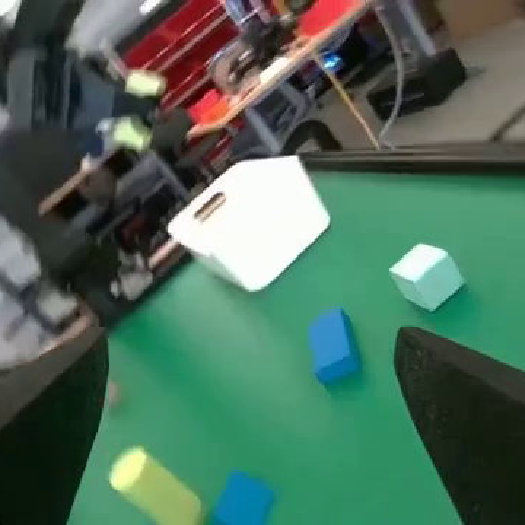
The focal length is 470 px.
Quick check: width of the block near (425, 271)? (Unit: cm) No need to be exact. Number only. 4
distance the yellow cylinder near (142, 480) and the block near (425, 271)
(Unit: cm) No need to be exact. Number only. 22
What's the depth to the yellow cylinder near (142, 480)? (Unit: cm) No need to be exact. Number only. 29
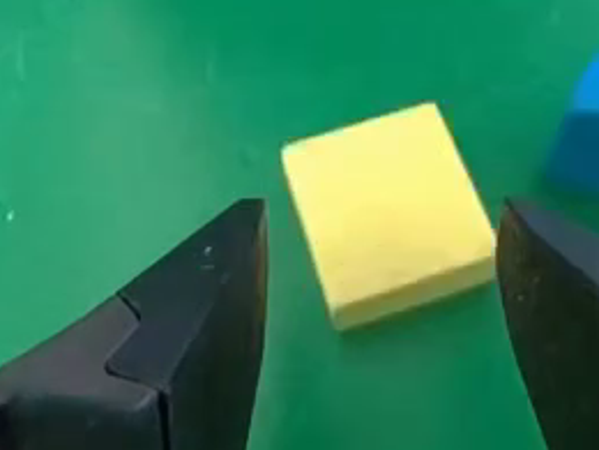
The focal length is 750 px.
Quick check: width of the yellow block? (Unit: cm) No need to be exact. Number only. 3
What's the depth to the yellow block? (Unit: cm) No need to be exact. Number only. 13
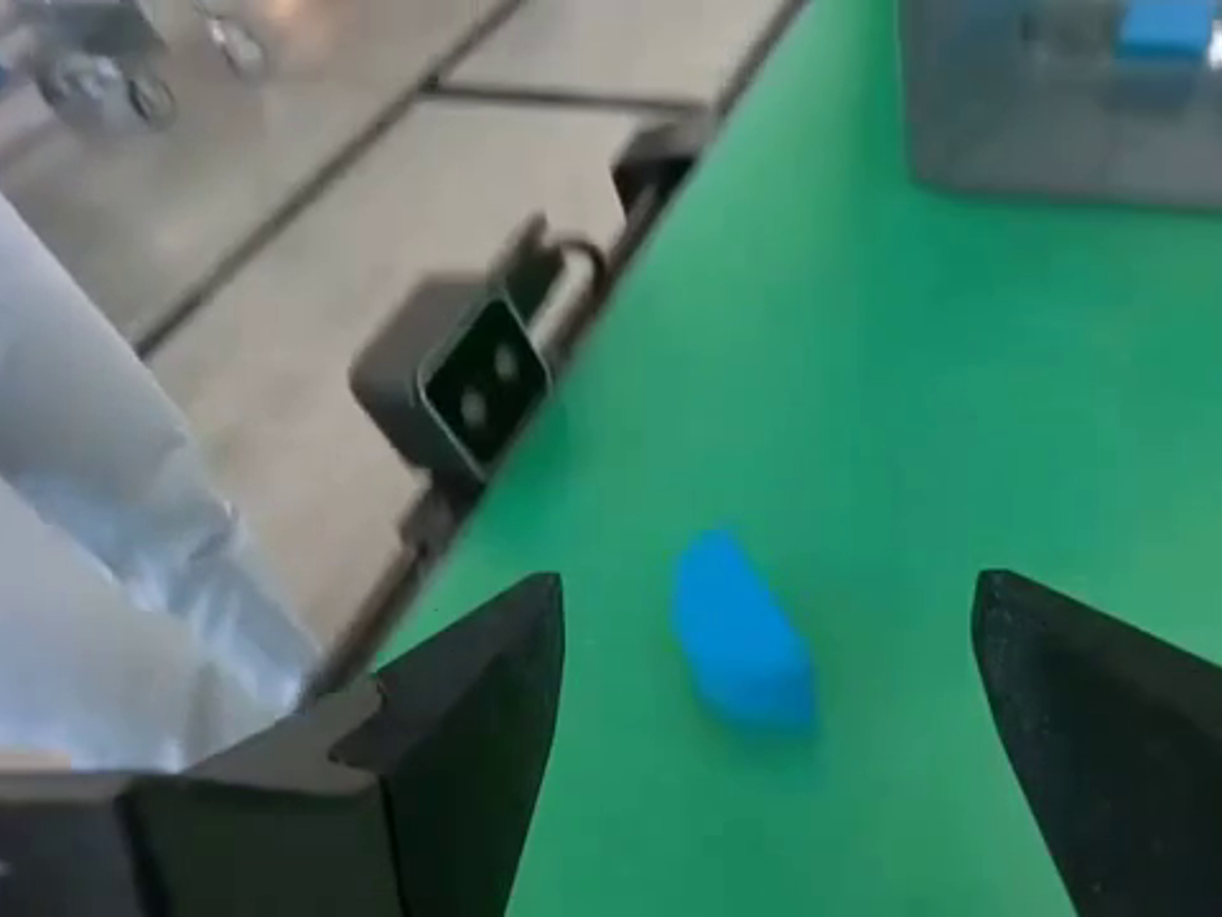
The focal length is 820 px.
Quick check: width of the blue half-round block near (747, 653)? (Unit: cm) No need to be exact. Number only. 2
What's the depth to the blue half-round block near (747, 653)? (Unit: cm) No need to be exact. Number only. 17
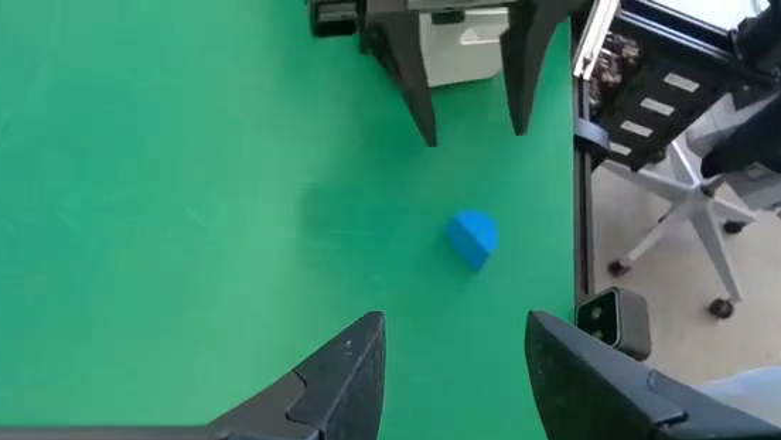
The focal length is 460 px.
Quick check: width of the blue block? (Unit: cm) No need to be exact. Number only. 4
What's the depth to the blue block? (Unit: cm) No need to be exact. Number only. 32
